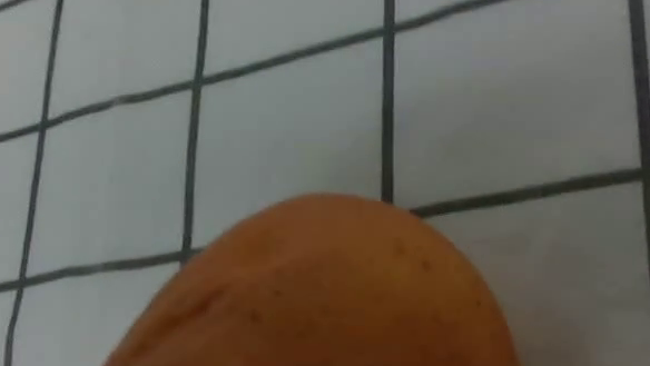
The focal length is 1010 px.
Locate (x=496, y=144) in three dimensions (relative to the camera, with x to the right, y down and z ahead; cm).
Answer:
(3.1, -0.7, 18.2)

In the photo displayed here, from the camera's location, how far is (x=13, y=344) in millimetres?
228

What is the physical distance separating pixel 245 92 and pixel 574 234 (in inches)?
3.26

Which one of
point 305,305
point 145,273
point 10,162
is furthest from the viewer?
point 10,162

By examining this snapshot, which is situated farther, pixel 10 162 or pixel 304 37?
pixel 10 162

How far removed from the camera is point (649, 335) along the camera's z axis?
0.155m

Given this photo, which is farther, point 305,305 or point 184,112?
point 184,112

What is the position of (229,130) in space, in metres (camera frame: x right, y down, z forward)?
(-0.020, -0.011, 0.217)

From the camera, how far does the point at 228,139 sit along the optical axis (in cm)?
21.6

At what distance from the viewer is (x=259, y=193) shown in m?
0.206

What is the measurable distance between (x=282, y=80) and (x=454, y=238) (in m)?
0.057

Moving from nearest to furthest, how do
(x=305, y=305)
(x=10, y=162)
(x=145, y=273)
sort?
(x=305, y=305)
(x=145, y=273)
(x=10, y=162)

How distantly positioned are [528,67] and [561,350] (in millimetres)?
53

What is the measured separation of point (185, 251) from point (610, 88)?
0.092 meters

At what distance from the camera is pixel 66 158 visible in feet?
0.791

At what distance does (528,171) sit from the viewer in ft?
0.578

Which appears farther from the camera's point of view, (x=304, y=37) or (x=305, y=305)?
(x=304, y=37)

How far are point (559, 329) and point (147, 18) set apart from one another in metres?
0.130

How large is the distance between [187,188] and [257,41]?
0.117ft

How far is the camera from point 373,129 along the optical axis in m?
0.197

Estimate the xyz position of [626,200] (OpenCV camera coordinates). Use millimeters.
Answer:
(49, 3, 165)

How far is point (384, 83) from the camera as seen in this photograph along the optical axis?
200 mm

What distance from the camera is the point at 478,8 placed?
0.639 feet
